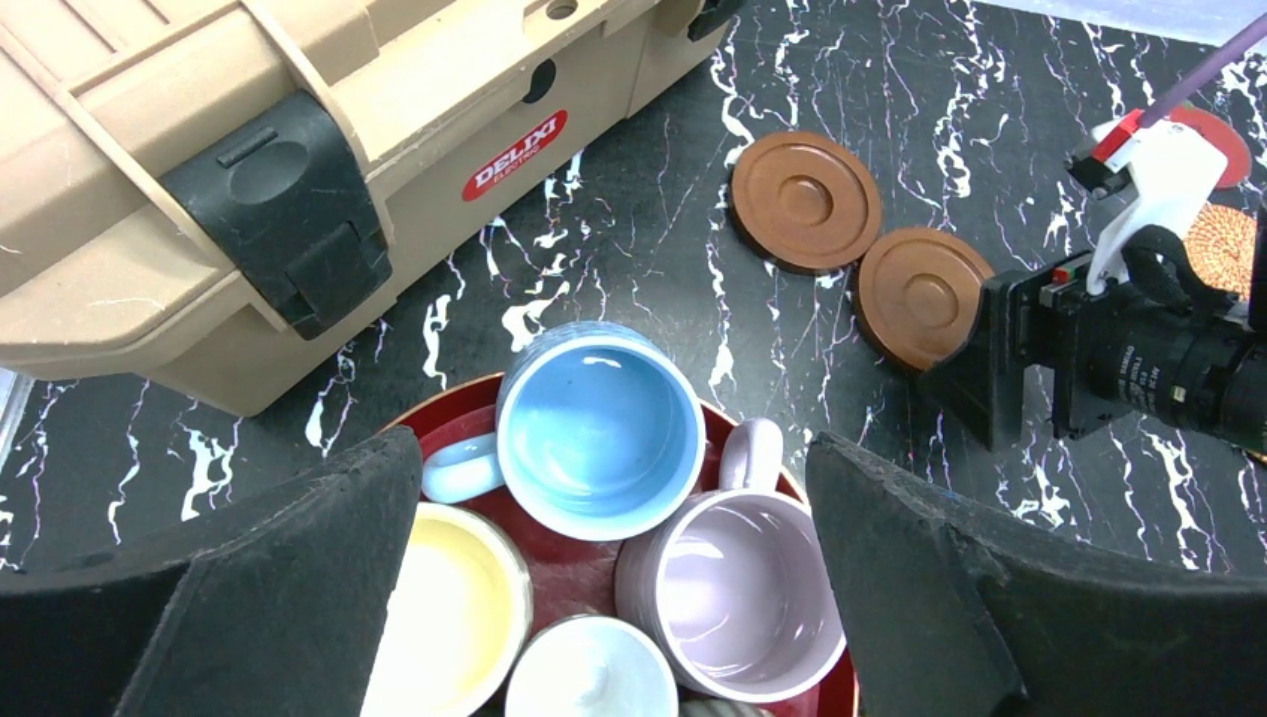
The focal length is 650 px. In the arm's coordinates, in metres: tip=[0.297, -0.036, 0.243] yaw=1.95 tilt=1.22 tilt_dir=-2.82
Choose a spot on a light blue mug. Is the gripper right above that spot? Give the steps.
Light blue mug: pixel (592, 451)
Where the gripper would land: (562, 513)
Error right in the image: about 0.018 m
Error up in the image: about 0.038 m
Image right, in the arm's axes = (cos(yaw), sin(yaw)) = (cos(1.95), sin(1.95)) = (-0.370, 0.929)
Image up, in the arm's axes = (-sin(yaw), cos(yaw)) = (-0.929, -0.370)
Move = error right * image right + error up * image up = 0.018 * (-0.370, 0.929) + 0.038 * (-0.929, -0.370) = (-0.042, 0.003) m
Goal = tip + move = (0.297, -0.036) + (-0.042, 0.003) = (0.255, -0.033) m
Length of the move = sqrt((-0.042)^2 + 0.003^2) = 0.042 m
Lined up (within 0.02 m)? 0.042 >= 0.02, so no
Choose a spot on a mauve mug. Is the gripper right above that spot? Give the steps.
Mauve mug: pixel (723, 586)
Where the gripper would land: (562, 513)
Error right in the image: about 0.091 m
Error up in the image: about -0.030 m
Image right, in the arm's axes = (cos(yaw), sin(yaw)) = (cos(1.95), sin(1.95)) = (-0.370, 0.929)
Image up, in the arm's axes = (-sin(yaw), cos(yaw)) = (-0.929, -0.370)
Move = error right * image right + error up * image up = 0.091 * (-0.370, 0.929) + (-0.030) * (-0.929, -0.370) = (-0.006, 0.096) m
Goal = tip + move = (0.297, -0.036) + (-0.006, 0.096) = (0.291, 0.060) m
Length of the move = sqrt((-0.006)^2 + 0.096^2) = 0.096 m
Lined up (within 0.02 m)? 0.096 >= 0.02, so no
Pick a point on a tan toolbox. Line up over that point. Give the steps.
Tan toolbox: pixel (266, 148)
Where the gripper would land: (562, 513)
Error right in the image: about -0.099 m
Error up in the image: about 0.089 m
Image right, in the arm's axes = (cos(yaw), sin(yaw)) = (cos(1.95), sin(1.95)) = (-0.370, 0.929)
Image up, in the arm's axes = (-sin(yaw), cos(yaw)) = (-0.929, -0.370)
Move = error right * image right + error up * image up = -0.099 * (-0.370, 0.929) + 0.089 * (-0.929, -0.370) = (-0.046, -0.125) m
Goal = tip + move = (0.297, -0.036) + (-0.046, -0.125) = (0.251, -0.161) m
Length of the move = sqrt((-0.046)^2 + (-0.125)^2) = 0.133 m
Lined up to begin with (within 0.02 m)? 0.133 >= 0.02, so no
